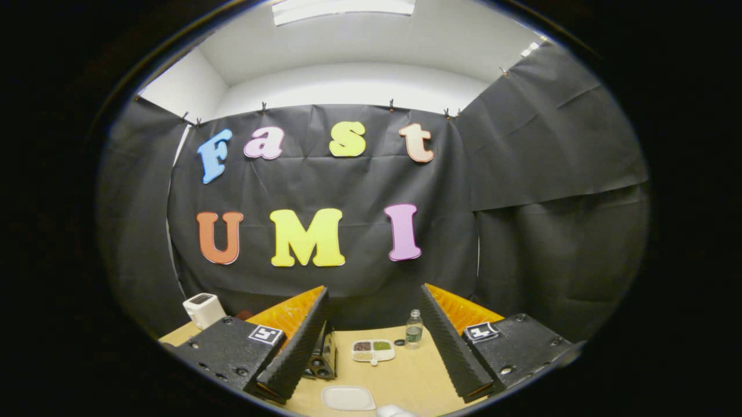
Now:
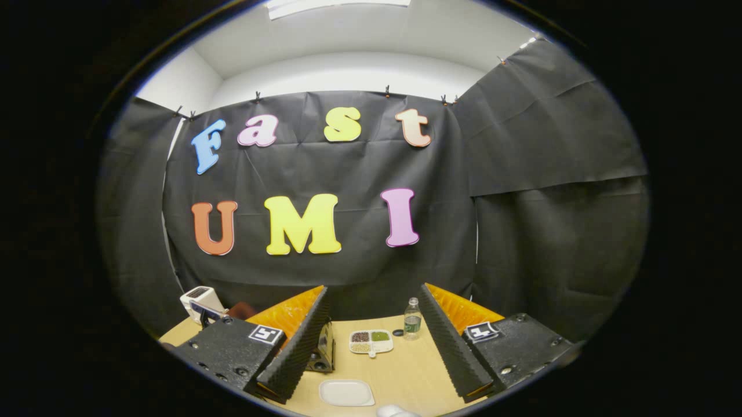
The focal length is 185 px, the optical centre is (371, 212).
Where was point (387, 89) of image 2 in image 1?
[391, 103]
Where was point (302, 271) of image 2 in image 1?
[306, 283]
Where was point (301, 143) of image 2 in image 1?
[307, 157]
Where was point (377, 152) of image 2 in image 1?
[381, 167]
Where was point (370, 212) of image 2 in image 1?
[373, 227]
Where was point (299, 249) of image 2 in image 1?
[303, 261]
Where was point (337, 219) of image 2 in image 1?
[341, 233]
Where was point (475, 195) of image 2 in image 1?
[477, 210]
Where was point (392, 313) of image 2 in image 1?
[394, 324]
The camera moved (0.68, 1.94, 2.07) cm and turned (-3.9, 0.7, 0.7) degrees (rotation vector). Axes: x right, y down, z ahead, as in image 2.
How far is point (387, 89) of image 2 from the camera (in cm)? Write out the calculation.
In image 1: (391, 103)
Lens distortion: too large to triangulate
Depth by eye ≈ 94.0 cm
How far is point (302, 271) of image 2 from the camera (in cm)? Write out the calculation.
In image 1: (306, 283)
Lens distortion: too large to triangulate
Depth by eye ≈ 75.9 cm
